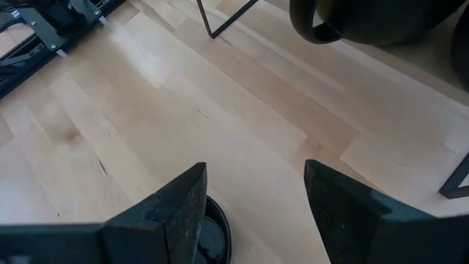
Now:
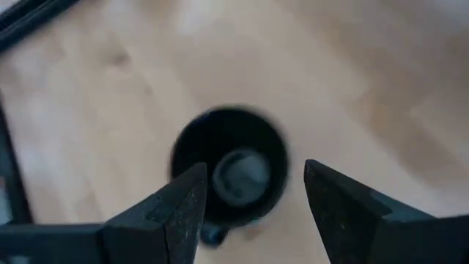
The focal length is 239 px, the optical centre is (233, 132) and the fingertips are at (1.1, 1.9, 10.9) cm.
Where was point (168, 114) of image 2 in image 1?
[122, 188]
